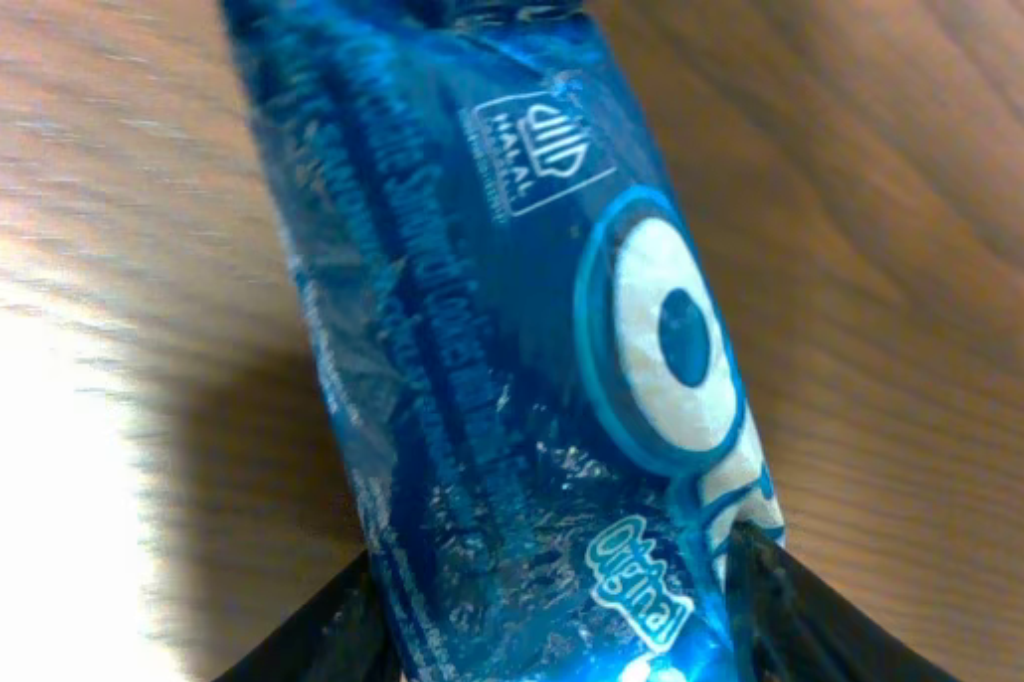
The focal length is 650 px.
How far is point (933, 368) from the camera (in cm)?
13.8
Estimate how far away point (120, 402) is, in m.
0.08
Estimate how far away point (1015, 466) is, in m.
0.15
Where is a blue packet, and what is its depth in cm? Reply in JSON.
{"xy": [525, 366], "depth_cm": 7.4}
